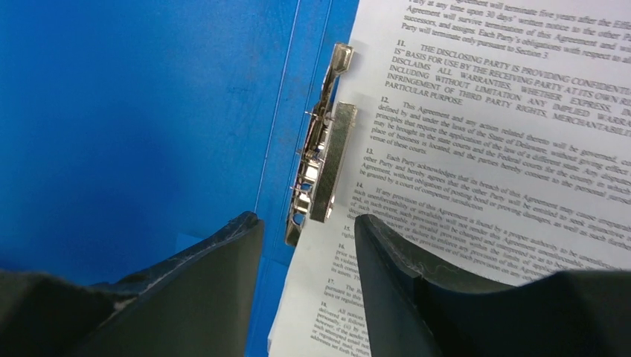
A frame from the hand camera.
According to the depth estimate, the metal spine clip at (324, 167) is 18.0 cm from the camera.
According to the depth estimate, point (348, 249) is 21.3 cm from the camera.
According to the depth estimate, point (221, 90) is 21.1 cm from the camera.
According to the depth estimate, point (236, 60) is 20.3 cm from the camera.
